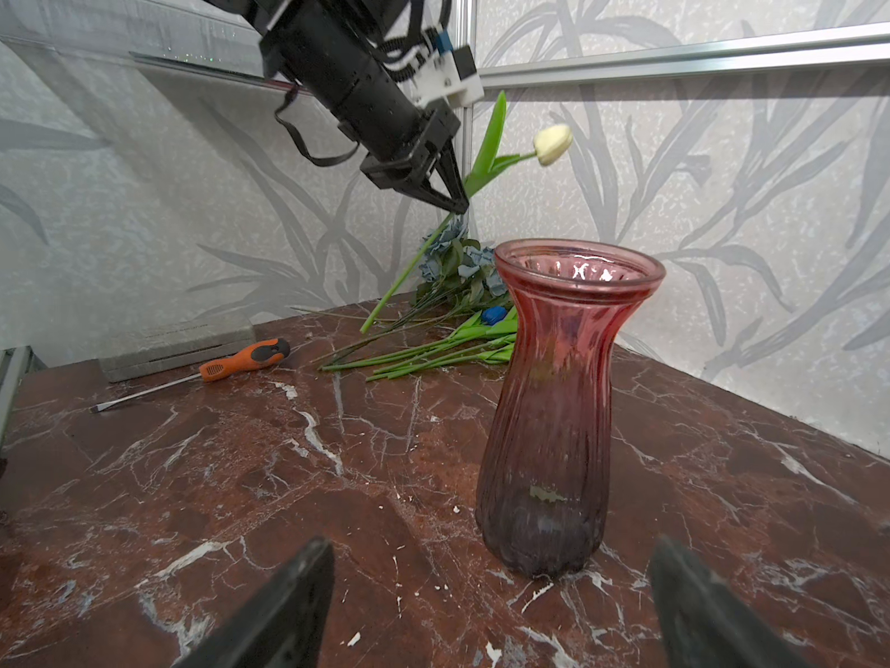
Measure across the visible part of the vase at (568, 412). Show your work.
Actual size ~ 22.3 cm
Opposite edges: (556, 575), (581, 242)
Apparent size = sqrt((581 - 556)**2 + (575 - 242)**2) = 334 px
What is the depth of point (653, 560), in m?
0.094
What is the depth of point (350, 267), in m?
0.787
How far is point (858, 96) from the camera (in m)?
0.415
